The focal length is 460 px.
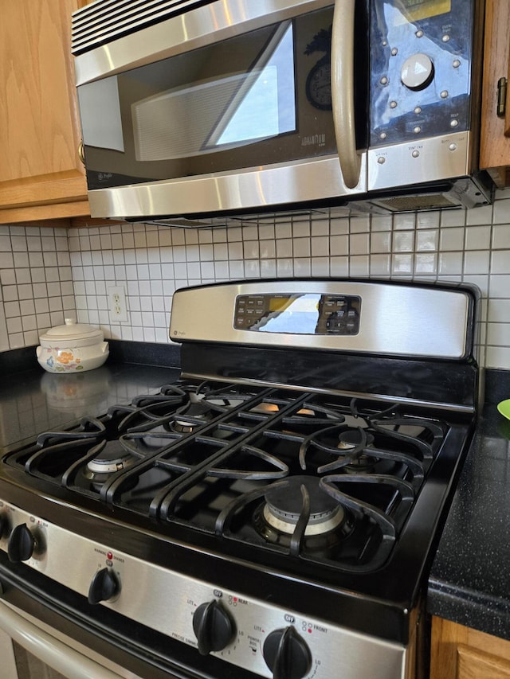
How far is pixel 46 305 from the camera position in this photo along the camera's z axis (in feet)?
4.99

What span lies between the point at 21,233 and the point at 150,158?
0.78 meters

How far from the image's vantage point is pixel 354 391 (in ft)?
3.18

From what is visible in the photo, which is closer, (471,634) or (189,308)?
(471,634)

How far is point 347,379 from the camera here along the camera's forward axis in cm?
97

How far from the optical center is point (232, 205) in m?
0.78

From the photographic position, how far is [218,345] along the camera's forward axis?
1.13 metres

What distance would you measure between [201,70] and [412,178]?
421mm

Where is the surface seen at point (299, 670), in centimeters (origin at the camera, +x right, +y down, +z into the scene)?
(4, 33, 45)

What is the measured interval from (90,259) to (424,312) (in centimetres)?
111

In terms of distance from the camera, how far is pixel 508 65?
0.58 metres

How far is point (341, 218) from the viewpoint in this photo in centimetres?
104

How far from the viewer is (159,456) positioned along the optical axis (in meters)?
0.70

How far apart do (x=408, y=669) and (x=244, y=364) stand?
2.43 ft

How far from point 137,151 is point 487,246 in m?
0.71

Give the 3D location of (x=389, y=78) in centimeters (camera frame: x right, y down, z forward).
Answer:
(18, -36, 62)

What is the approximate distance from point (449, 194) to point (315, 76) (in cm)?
28

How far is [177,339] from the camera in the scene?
1200 millimetres

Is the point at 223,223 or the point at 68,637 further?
the point at 223,223

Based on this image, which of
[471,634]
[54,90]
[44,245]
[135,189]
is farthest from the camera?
[44,245]

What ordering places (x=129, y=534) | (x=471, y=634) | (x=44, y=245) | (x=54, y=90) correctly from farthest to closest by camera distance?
(x=44, y=245) → (x=54, y=90) → (x=129, y=534) → (x=471, y=634)

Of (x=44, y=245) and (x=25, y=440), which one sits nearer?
(x=25, y=440)

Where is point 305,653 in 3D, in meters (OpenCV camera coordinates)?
(0.05, 0.31, 0.45)
